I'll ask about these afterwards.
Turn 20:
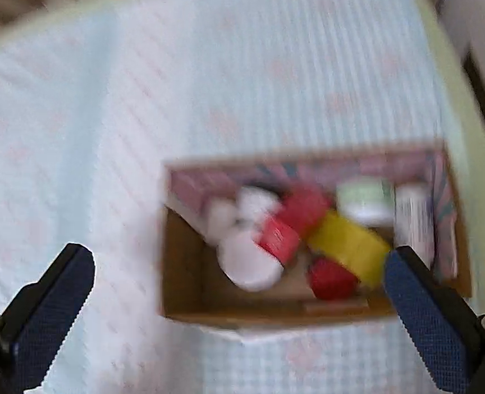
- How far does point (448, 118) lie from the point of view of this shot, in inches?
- 16.0 in
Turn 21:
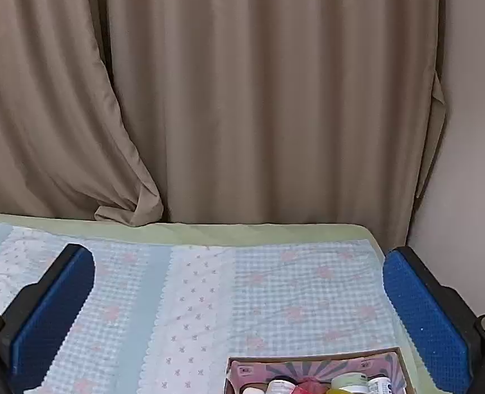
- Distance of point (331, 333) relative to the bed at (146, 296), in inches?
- 17.8 in
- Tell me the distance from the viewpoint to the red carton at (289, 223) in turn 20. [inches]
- 13.4 in
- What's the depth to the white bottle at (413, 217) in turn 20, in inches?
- 13.8 in
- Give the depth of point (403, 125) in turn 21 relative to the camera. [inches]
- 36.3 in
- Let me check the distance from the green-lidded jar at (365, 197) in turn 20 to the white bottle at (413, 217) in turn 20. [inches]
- 2.5 in
